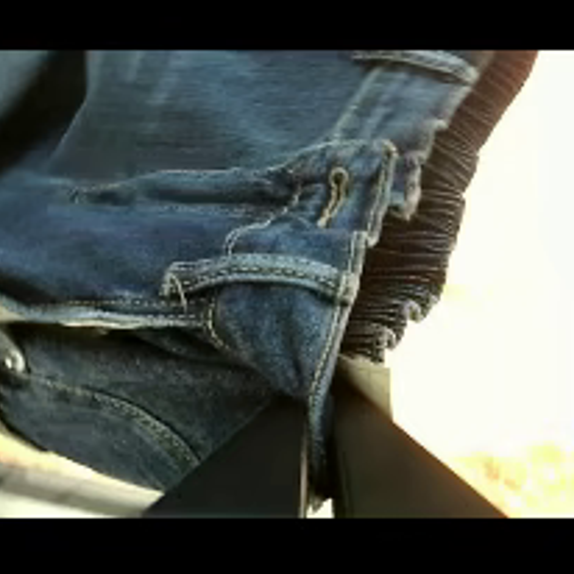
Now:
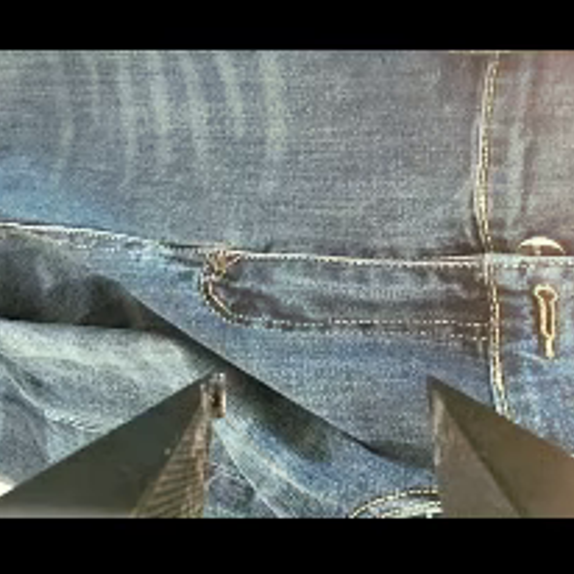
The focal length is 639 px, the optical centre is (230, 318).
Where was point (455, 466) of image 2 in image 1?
on the gripper
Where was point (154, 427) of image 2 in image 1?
on the gripper
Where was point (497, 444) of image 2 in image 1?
on the gripper
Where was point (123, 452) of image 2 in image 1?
on the gripper
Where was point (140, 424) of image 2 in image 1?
on the gripper
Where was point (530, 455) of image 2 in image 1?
on the gripper
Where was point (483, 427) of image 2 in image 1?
on the gripper
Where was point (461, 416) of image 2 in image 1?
on the gripper
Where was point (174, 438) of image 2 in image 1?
on the gripper
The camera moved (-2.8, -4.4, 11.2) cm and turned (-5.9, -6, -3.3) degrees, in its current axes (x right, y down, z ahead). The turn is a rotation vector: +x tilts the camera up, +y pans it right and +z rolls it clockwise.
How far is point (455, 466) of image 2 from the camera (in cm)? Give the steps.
Same point in image 1: it moves with the camera, so can't triangulate
Depth ~ 13.9 cm
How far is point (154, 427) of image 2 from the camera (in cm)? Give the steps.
Same point in image 1: it moves with the camera, so can't triangulate
Depth ~ 12.8 cm
